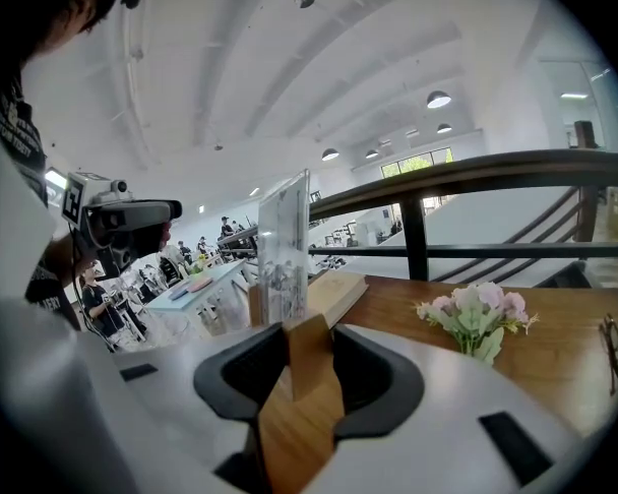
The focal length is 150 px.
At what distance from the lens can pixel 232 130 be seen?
3393 mm

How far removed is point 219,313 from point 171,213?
270.8 centimetres

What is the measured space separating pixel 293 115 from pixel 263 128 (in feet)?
3.077

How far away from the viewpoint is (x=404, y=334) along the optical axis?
0.250m

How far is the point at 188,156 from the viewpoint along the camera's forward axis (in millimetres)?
3263

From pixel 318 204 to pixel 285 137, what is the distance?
542.0 centimetres

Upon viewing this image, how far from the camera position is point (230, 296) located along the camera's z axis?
2780 mm

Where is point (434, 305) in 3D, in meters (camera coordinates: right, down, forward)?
(0.234, 0.109, 0.229)

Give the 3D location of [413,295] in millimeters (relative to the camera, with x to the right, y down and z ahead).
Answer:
(262, 122, 334)

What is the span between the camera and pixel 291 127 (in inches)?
166.21

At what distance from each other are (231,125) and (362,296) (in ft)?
15.805

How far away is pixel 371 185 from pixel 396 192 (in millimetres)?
82

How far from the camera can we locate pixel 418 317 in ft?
0.881

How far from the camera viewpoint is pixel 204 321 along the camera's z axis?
2064 mm

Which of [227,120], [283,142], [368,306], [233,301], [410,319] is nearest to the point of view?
[410,319]

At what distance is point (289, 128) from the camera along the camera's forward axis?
4.230 m

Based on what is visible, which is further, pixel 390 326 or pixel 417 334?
pixel 390 326

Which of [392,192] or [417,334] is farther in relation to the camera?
[392,192]

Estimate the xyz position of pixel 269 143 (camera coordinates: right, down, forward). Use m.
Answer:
(-1.296, -3.392, 4.448)

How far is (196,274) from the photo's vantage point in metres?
1.267

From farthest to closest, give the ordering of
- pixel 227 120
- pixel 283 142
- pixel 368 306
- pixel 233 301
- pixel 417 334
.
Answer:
1. pixel 283 142
2. pixel 227 120
3. pixel 233 301
4. pixel 368 306
5. pixel 417 334

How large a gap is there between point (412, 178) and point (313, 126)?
17.757 feet

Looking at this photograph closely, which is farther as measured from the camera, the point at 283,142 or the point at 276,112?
the point at 283,142
